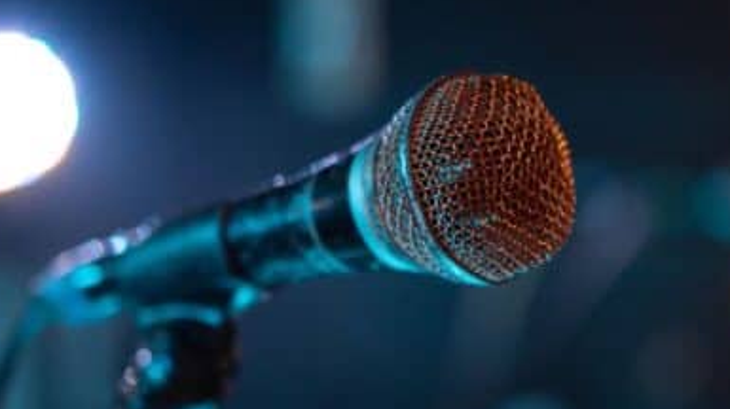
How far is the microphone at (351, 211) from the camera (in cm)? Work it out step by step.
Edge pixels: (52, 320), (539, 92)
Physical size across the line of sight ≈ 27.0 cm
Size in pixels = √((539 - 52)² + (320 - 92)²) = 538 px
Focal length ≈ 1350 px
Depth = focal length × physical size / size in pixels = 1350 × 27.0 / 538 = 67.8 cm
